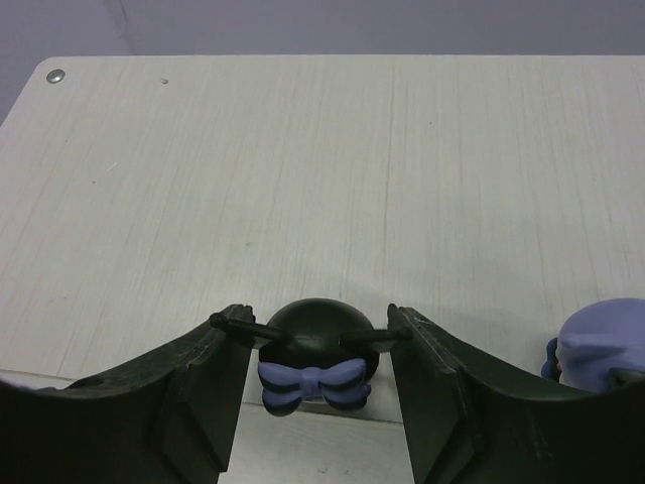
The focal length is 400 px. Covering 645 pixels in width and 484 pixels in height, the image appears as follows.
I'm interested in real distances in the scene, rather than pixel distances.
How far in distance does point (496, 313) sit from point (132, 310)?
0.518 ft

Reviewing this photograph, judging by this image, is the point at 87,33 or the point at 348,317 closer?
the point at 348,317

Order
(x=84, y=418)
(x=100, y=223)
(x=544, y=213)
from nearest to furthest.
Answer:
(x=84, y=418) < (x=544, y=213) < (x=100, y=223)

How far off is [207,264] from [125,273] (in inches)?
1.57

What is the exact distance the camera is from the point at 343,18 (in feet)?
1.56

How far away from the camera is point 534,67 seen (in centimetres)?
21.6

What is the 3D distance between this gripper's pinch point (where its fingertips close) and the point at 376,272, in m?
0.04

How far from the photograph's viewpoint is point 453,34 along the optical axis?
43.9cm

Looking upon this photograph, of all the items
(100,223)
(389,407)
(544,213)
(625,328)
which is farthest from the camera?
(100,223)

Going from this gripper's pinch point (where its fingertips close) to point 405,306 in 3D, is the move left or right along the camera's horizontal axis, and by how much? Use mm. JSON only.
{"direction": "right", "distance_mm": 39}

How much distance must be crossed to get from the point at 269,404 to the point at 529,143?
17.3 centimetres

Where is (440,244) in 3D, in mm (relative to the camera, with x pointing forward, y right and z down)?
(177, 54, 2)

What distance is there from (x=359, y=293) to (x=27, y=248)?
0.17 meters

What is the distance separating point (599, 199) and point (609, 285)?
42 millimetres

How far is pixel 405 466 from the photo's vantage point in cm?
43.8

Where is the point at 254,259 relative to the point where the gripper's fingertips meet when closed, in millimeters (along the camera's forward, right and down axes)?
(33, -27, -10)

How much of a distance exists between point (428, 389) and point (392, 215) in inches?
4.17

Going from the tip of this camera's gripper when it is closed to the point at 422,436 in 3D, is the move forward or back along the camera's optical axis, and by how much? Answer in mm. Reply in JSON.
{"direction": "back", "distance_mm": 53}

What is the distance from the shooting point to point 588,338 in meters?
0.10

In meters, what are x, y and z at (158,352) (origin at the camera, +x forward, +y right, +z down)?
(0.089, -0.037, 0.025)

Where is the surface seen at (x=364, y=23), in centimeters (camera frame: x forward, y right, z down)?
(47.0, 5.2, -25.9)

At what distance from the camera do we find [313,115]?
216 millimetres

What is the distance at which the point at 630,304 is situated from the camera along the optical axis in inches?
4.50

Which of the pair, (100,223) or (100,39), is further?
(100,39)

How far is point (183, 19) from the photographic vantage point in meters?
0.57

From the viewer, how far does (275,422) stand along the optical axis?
47.0 cm

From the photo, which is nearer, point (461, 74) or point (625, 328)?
point (625, 328)
